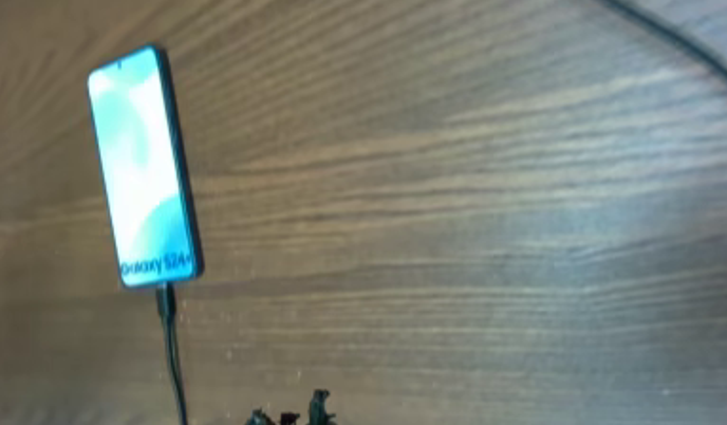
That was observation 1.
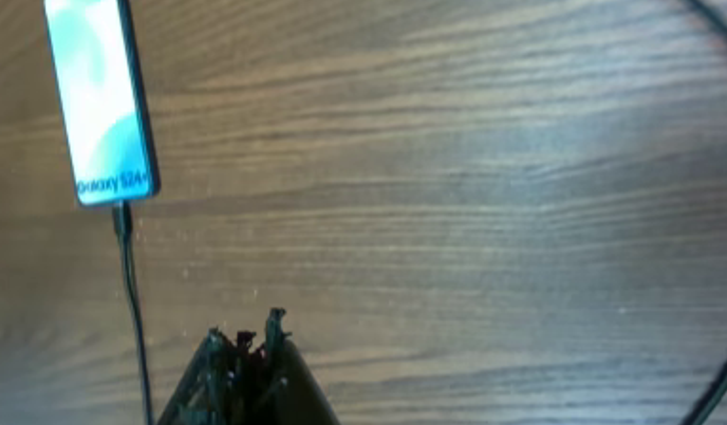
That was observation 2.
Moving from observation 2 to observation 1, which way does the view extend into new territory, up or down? Up.
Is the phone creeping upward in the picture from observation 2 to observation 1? No.
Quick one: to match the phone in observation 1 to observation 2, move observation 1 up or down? Up.
